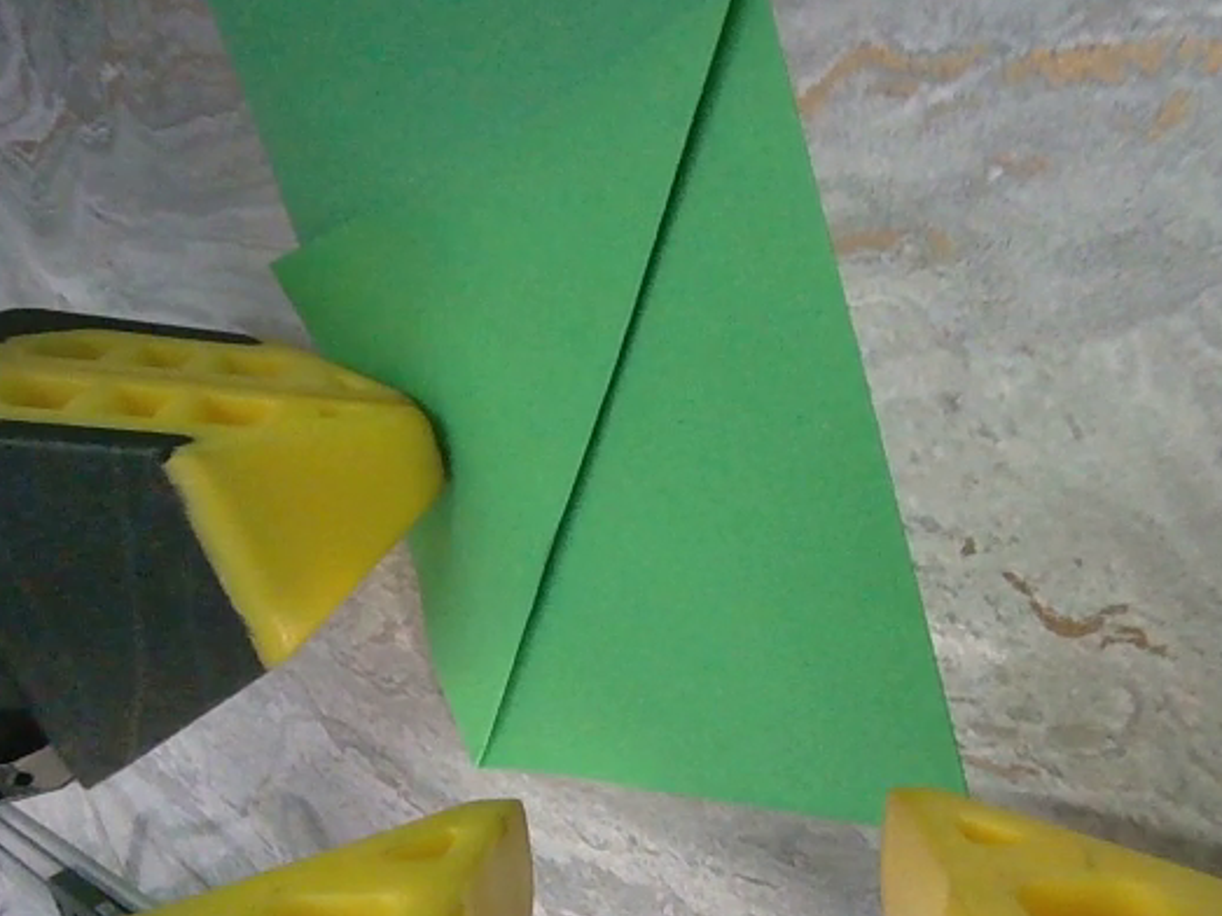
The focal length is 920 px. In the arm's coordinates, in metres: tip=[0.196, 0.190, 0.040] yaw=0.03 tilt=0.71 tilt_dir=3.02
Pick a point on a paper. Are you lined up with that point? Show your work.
Paper: pixel (582, 260)
Going straight down, the gripper lands at: (848, 720)
Error right in the picture ≈ -0.039 m
Error up in the picture ≈ 0.054 m
Picture right, in the arm's axes = (cos(yaw), sin(yaw)) = (cos(0.03), sin(0.03)) = (1.000, 0.030)
Picture up, in the arm's axes = (-sin(yaw), cos(yaw)) = (-0.030, 1.000)
Move = error right × picture right + error up × picture up = -0.039 × (1.000, 0.030) + 0.054 × (-0.030, 1.000) = (-0.041, 0.053) m
New position = tip + move = (0.196, 0.190) + (-0.041, 0.053) = (0.155, 0.243) m
Length of the move = √((-0.041)² + 0.053²) = 0.067 m
Lined up (within 0.02 m)? 0.067 ≥ 0.02, so no
